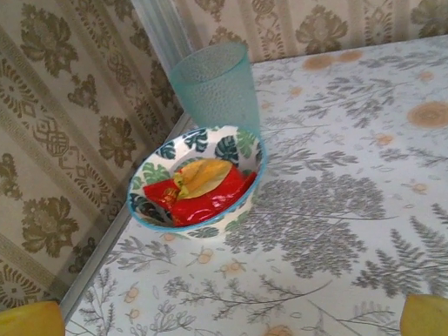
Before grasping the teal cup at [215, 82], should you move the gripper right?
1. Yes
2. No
2
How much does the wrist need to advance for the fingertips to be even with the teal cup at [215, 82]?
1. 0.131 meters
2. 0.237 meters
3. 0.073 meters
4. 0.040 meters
2
